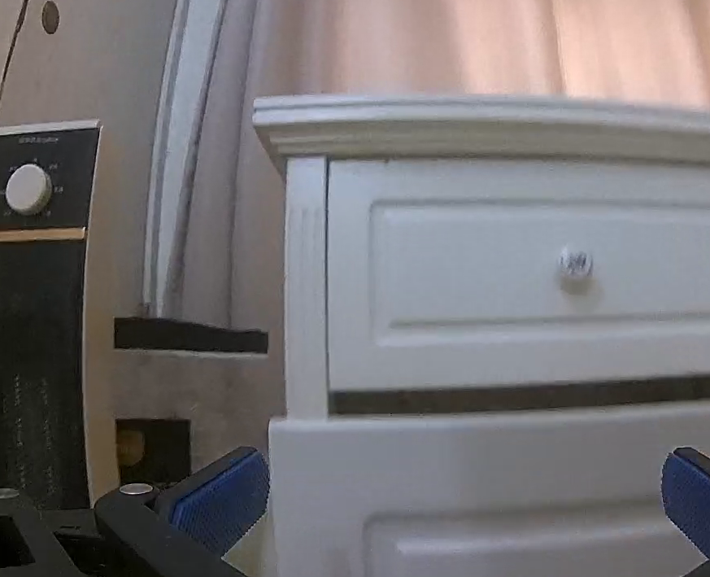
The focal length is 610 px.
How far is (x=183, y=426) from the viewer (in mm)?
588

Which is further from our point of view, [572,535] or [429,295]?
[429,295]

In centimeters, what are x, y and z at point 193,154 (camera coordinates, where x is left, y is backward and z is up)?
(26.8, -95.0, 21.5)

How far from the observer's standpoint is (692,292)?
0.449m

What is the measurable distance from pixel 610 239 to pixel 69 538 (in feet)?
1.508

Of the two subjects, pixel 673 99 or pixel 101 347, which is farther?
pixel 673 99

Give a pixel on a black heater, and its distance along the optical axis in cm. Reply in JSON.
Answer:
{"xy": [27, 317], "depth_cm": 40.7}

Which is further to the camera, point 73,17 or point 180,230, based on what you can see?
point 180,230

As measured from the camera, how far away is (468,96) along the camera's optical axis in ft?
1.493

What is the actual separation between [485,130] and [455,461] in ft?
1.009

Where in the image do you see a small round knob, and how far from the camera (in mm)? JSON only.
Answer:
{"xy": [576, 264], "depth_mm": 444}

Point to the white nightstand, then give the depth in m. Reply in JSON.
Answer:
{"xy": [529, 138], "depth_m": 0.461}

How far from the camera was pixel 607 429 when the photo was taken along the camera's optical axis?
0.739ft

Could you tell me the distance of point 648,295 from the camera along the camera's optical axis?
1.483ft

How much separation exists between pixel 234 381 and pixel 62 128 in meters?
0.296

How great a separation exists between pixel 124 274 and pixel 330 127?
0.599 m

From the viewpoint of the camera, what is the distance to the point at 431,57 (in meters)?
0.983

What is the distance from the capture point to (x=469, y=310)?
0.462 m

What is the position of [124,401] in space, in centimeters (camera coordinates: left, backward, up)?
(23.1, -56.4, -10.8)

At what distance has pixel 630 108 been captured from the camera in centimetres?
44.8
